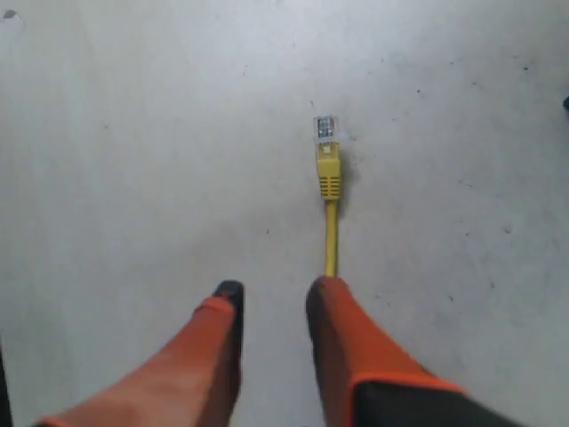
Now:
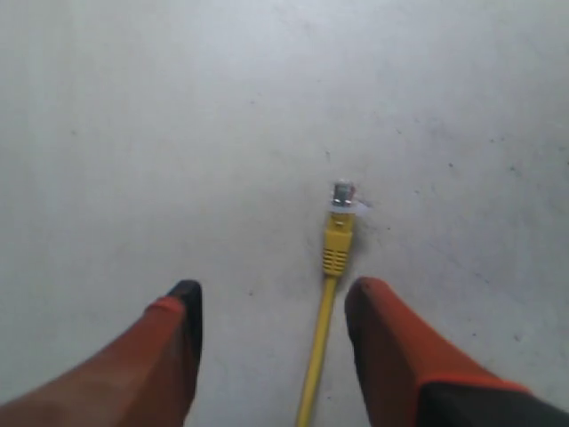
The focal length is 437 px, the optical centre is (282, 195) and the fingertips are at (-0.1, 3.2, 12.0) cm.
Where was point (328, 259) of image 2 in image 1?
[324, 186]
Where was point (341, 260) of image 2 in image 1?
[335, 185]
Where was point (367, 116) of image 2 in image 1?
[339, 64]
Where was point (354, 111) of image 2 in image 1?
[328, 63]
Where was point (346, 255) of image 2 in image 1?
[339, 180]
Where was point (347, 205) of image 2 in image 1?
[330, 134]
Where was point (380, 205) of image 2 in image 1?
[364, 137]
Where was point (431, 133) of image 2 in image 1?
[397, 68]
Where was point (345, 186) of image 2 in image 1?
[325, 118]
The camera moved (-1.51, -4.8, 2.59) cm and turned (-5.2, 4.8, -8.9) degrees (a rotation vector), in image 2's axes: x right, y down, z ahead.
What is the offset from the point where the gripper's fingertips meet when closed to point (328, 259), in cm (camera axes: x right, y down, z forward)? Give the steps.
Match in image 1: (324, 186)
Lens distortion: small
Without the rotation = (324, 186) rotated by (5.2, -4.8, 8.9) degrees = (291, 150)
Disparity in y = 150 − 259 = -109 px
Pixels from centre = 150 − 195 = -45 px
Depth = (focal length × move down − pixels from centre × move ahead) ÷ disparity = (437 × (-4.8) − (-45) × 2.59) ÷ (-109) = (-2097.6 − (-116.55)) ÷ (-109) = -1981.05 ÷ (-109) = 18.2 cm
Right of the camera = (x − centre x) × depth ÷ focal length = (328 − 282) × 18.2 ÷ 437 = 1.9 cm
Down from the camera = (y − centre y) × depth ÷ focal length = (259 − 195) × 18.2 ÷ 437 = 2.7 cm
Offset = (right, down, depth) − fingertips = (1.9, 2.7, 18.2) − (-0.1, 3.2, 12.0) = (2.0, -0.5, 6.2) cm
Would the fingertips close on that exact spot? no
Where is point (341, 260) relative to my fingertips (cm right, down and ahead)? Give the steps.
Match in image 1: (335, 185)
Lens distortion: small
Without the rotation = (335, 185) rotated by (5.2, -4.8, 8.9) degrees = (302, 151)
Disparity in y = 151 − 260 = -109 px
Pixels from centre = 151 − 195 = -44 px
Depth = (focal length × move down − pixels from centre × move ahead) ÷ disparity = (437 × (-4.8) − (-44) × 2.59) ÷ (-109) = (-2097.6 − (-113.96)) ÷ (-109) = -1983.64 ÷ (-109) = 18.2 cm
Right of the camera = (x − centre x) × depth ÷ focal length = (341 − 282) × 18.2 ÷ 437 = 2.5 cm
Down from the camera = (y − centre y) × depth ÷ focal length = (260 − 195) × 18.2 ÷ 437 = 2.7 cm
Offset = (right, down, depth) − fingertips = (2.5, 2.7, 18.2) − (-0.1, 3.2, 12.0) = (2.6, -0.5, 6.2) cm
Would the fingertips close on that exact spot? no
